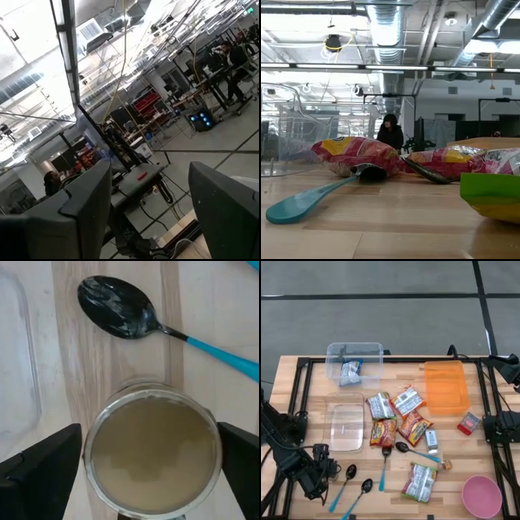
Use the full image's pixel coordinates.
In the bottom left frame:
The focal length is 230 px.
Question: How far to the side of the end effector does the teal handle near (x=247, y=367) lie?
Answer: 0.091 meters right.

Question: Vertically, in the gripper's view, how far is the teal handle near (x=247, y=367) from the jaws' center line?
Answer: 0.008 meters up.

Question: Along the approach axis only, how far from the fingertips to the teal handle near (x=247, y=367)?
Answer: About 0.100 meters.

